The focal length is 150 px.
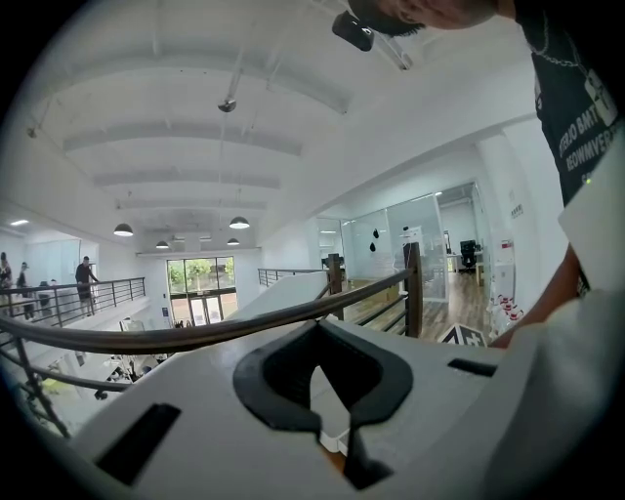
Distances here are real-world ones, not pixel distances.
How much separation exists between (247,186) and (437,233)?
5.369m

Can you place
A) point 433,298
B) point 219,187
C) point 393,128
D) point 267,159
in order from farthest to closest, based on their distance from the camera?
point 219,187
point 267,159
point 433,298
point 393,128

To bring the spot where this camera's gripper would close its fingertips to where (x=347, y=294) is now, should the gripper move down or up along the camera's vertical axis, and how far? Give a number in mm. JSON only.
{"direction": "down", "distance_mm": 205}

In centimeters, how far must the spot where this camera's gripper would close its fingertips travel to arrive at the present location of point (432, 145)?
201.5

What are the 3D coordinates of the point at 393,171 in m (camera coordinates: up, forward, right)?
(1.011, 1.673, 1.036)

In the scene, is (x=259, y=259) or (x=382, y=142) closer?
(x=382, y=142)

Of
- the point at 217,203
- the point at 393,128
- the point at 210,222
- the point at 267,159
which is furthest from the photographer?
the point at 210,222

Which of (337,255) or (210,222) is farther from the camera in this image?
(210,222)

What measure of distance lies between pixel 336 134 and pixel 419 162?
1.643 meters

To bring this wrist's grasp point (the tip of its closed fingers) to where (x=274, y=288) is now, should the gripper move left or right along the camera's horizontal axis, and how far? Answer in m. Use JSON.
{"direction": "left", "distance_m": 0.580}

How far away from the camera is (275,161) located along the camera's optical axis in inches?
141.66

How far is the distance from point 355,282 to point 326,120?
4.462 metres

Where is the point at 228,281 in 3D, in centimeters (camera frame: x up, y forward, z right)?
(-165.1, 653.7, -421.9)

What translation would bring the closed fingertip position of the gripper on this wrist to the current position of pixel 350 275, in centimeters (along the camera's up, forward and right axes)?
(-85.2, 456.8, 116.5)

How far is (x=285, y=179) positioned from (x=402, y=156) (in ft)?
11.420

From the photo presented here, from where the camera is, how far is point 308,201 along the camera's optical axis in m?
3.182

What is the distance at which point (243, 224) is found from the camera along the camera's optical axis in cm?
374.4

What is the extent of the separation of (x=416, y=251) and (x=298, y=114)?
3.099m

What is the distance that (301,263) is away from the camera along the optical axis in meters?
4.159

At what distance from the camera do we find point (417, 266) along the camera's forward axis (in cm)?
151.3

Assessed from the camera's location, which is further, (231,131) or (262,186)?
(262,186)

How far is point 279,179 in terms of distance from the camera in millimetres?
4498

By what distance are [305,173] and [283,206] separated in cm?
138.1

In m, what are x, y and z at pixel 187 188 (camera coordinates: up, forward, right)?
(1.885, 3.648, -4.004)

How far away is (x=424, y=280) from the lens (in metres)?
3.086

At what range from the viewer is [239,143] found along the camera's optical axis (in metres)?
2.604

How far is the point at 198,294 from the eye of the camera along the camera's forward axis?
589.1cm
